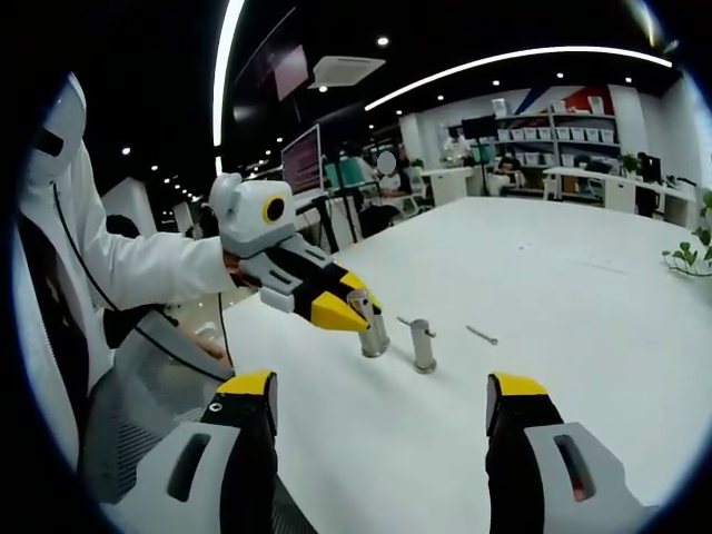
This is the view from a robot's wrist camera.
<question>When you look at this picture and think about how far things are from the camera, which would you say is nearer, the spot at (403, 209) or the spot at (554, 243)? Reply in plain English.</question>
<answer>It looks like the spot at (554, 243) is nearer.</answer>
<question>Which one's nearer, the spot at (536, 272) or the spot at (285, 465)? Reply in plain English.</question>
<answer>Closer: the spot at (285, 465)</answer>
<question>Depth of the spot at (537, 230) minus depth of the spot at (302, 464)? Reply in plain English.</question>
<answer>0.365 meters.</answer>
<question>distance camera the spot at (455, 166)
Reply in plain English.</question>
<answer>It's roughly 4.125 meters from the lens.</answer>
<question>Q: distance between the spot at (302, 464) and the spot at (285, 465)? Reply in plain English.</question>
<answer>I get 0.018 meters.</answer>
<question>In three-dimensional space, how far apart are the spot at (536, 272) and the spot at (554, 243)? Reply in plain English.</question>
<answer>Straight line: 0.169 meters.</answer>
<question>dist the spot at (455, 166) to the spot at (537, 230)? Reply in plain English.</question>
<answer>I'd say 4.279 meters.</answer>
